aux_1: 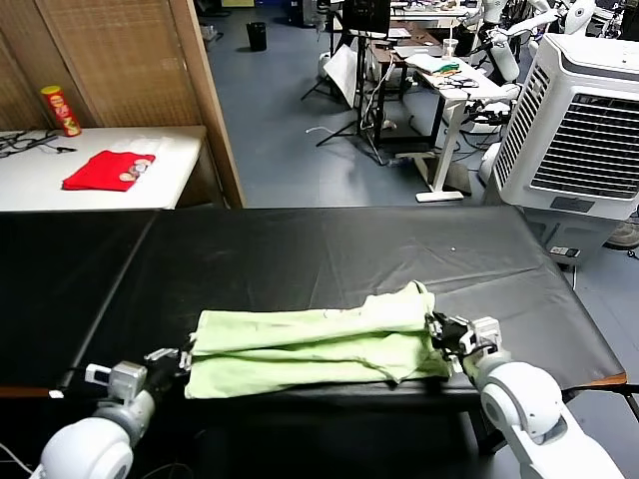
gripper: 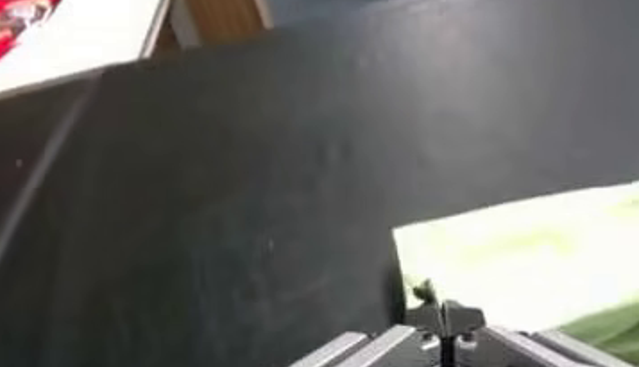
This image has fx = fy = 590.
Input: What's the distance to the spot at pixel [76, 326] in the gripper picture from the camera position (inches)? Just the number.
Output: 14.2
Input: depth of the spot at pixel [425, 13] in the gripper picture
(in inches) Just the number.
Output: 22.8
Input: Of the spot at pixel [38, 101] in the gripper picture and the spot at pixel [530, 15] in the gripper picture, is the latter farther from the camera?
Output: nope
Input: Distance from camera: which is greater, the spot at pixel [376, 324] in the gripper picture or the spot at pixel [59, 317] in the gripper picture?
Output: spot at pixel [59, 317] in the gripper picture
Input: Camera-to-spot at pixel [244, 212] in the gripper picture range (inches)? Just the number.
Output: 15.9
